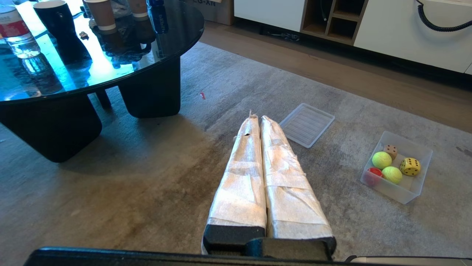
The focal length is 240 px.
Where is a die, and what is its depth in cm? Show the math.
Position in the image: (410, 166)
Endpoints: (407, 175), (414, 158)
Span in the image = √((414 − 407)² + (175 − 158)²) = 18 px
Real span ≈ 6.8 cm
Distance = focal length × real span ÷ span in the image = 240 × 6.8 ÷ 18 = 90.7 cm
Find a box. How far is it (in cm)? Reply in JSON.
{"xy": [403, 191], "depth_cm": 79.4}
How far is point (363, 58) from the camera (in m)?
1.64
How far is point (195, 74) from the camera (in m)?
1.47
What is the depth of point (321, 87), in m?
1.36
